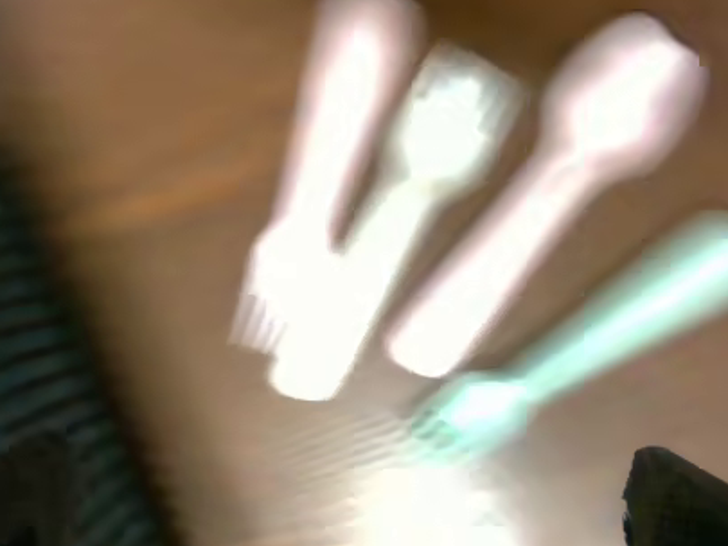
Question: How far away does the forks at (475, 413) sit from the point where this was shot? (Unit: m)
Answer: 0.247 m

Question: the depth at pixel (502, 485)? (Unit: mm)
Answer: 249 mm

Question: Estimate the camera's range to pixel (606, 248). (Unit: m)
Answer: 0.229 m

